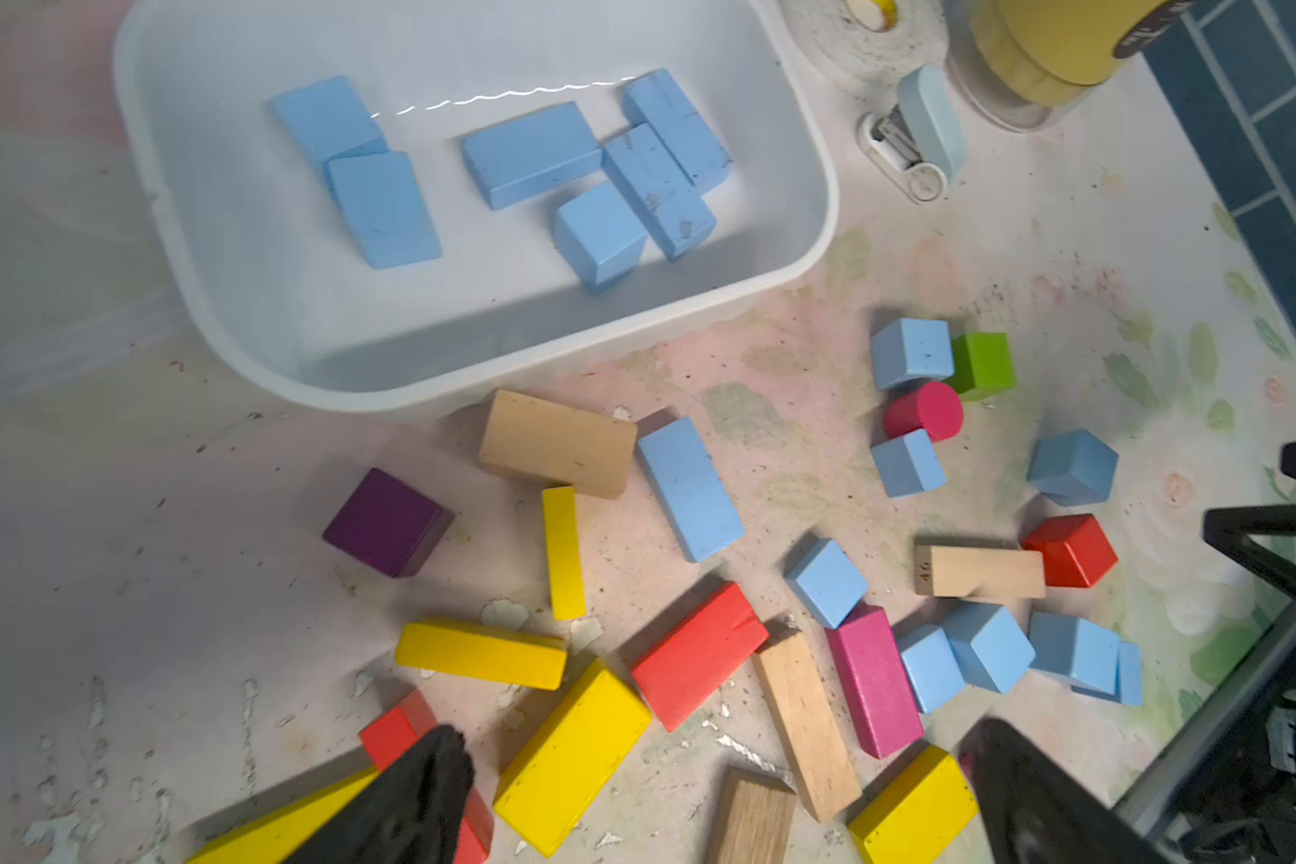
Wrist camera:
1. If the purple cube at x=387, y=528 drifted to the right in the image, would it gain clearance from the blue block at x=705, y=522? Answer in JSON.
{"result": "no"}
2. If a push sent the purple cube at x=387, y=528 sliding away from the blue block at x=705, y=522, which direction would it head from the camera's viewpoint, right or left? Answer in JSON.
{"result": "left"}
